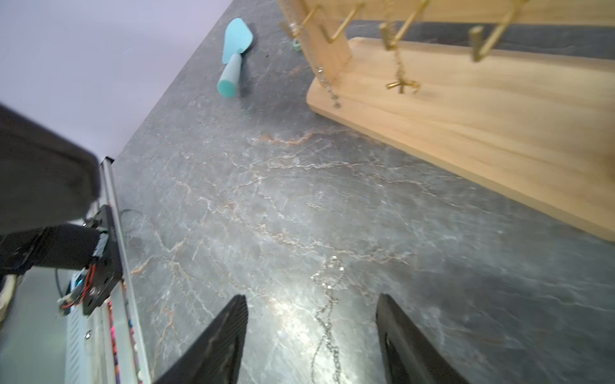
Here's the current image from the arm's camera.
**Question:** What would it take, sideways and vertically, for the arm to point at the free gold hook @ (481, 47)?
A. left 6.3 centimeters, down 9.5 centimeters
B. right 6.3 centimeters, down 9.5 centimeters
C. left 6.3 centimeters, up 9.5 centimeters
D. right 6.3 centimeters, up 9.5 centimeters
**Answer:** D.

**Question:** How big is the gap between the gripper tips and the blue scoop?
A. 184.2 centimeters
B. 90.8 centimeters
C. 44.7 centimeters
**Answer:** C.

**Question:** How much approach distance remains between the fingertips and the free gold hook @ (481, 47)?
A. 1.7 centimeters
B. 5.7 centimeters
C. 3.1 centimeters
D. 0.9 centimeters
**Answer:** C.

